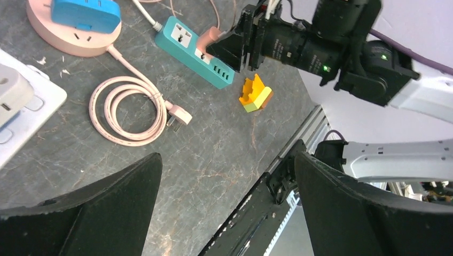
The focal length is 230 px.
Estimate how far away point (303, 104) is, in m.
0.708
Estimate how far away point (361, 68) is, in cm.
28.9
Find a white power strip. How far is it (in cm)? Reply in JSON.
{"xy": [21, 128], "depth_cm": 23.2}
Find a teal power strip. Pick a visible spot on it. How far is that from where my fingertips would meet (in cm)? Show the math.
Where the fingertips would meet: pixel (227, 157), depth ≈ 14.9 cm
Teal power strip: pixel (177, 38), depth ≈ 38.7 cm
Forward = object depth - fingertip depth = 38.7 - 14.9 = 23.8 cm
Right of the fingertips ≈ -8.7 cm
Down from the fingertips ≈ -17.0 cm
Total distance = √(forward² + right² + down²) = √(23.8² + (-8.7)² + (-17.0)²) = 30.5 cm
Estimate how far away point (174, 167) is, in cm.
37.4
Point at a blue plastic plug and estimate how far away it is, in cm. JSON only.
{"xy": [92, 15], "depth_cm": 26.0}
